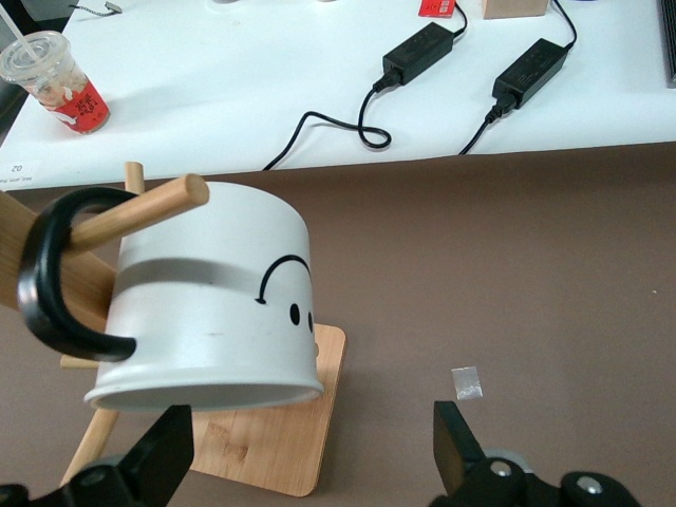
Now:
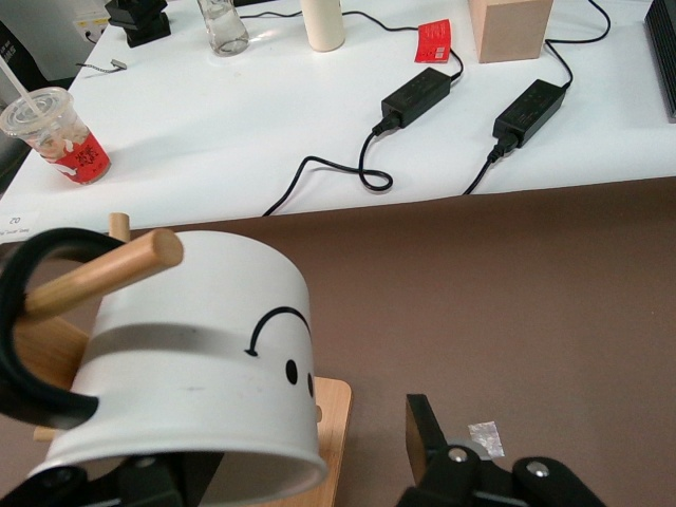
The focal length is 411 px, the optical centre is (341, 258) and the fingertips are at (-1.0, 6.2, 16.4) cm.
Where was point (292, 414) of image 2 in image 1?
[295, 351]
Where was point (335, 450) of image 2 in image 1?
[329, 388]
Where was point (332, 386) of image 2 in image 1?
[328, 331]
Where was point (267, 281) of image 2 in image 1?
[275, 230]
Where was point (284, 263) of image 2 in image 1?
[291, 213]
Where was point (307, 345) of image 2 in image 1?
[309, 291]
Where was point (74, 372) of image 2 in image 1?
[107, 300]
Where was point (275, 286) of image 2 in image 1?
[282, 235]
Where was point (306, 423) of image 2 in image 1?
[307, 356]
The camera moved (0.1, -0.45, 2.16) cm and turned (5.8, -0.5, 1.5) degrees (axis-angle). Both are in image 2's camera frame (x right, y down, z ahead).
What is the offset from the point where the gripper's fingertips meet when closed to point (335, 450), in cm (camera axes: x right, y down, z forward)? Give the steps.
Same point in image 1: (329, 388)
Lens distortion: small, but the parallax is too slight for a reliable depth
Depth by eye ~ 36.3 cm
Right of the camera = (x - centre x) * depth / focal length = (335 - 341) * 36.3 / 411 = -0.5 cm
Down from the camera = (y - centre y) * depth / focal length = (450 - 258) * 36.3 / 411 = 17.0 cm
Offset = (right, down, depth) - fingertips = (-0.5, 17.0, 36.3) - (-1.0, 6.2, 16.4) = (0.5, 10.8, 19.9) cm
Is that point where the fingertips would close? no
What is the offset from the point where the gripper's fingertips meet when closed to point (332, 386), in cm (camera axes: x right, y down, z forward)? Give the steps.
Same point in image 1: (328, 331)
Lens distortion: small
Corrected for the turn = (328, 331) rotated by (-5.8, 0.5, -1.5) degrees = (334, 375)
Parallax in y = 375 - 386 = -11 px
Pixels from centre = 375 - 258 = 117 px
Depth = (focal length * move down - pixels from centre * move ahead) / parallax = (411 * (-0.45) - 117 * 2.16) / (-11) = (-184.95 - 252.72) / (-11) = -437.67 / (-11) = 39.8 cm
Right of the camera = (x - centre x) * depth / focal length = (332 - 341) * 39.8 / 411 = -0.9 cm
Down from the camera = (y - centre y) * depth / focal length = (386 - 258) * 39.8 / 411 = 12.4 cm
Offset = (right, down, depth) - fingertips = (-0.9, 12.4, 39.8) - (-1.0, 6.2, 16.4) = (0.1, 6.2, 23.4) cm
Is that point where the fingertips would close? no
